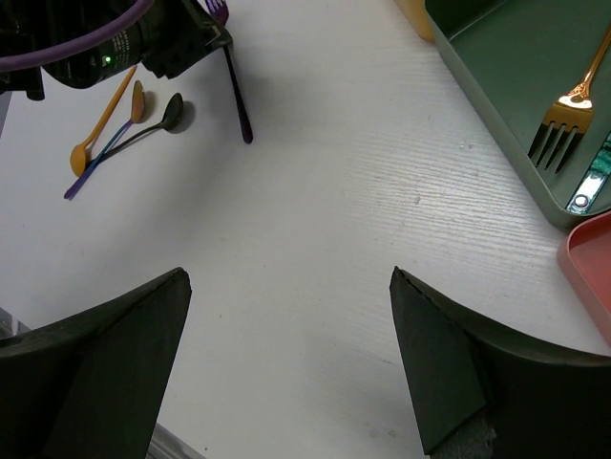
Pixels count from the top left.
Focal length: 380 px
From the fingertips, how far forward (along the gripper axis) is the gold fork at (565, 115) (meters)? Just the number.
0.140

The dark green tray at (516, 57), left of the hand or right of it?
right

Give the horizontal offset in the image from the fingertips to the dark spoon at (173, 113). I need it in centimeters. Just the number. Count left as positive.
14.6

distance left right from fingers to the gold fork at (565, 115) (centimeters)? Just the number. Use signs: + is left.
-18.1

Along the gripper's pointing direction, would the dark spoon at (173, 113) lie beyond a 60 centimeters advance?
No.

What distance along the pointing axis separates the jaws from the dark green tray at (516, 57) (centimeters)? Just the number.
19.6

